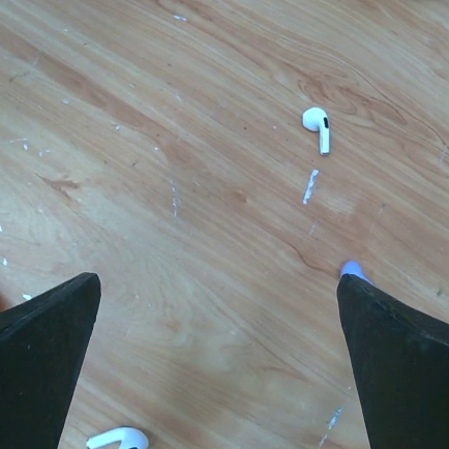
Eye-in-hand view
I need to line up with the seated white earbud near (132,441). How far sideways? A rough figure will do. 5 cm left.
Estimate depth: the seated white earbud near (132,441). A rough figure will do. Approx. 21 cm.
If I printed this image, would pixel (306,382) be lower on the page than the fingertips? Yes.
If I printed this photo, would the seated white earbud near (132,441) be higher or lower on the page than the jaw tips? Lower.
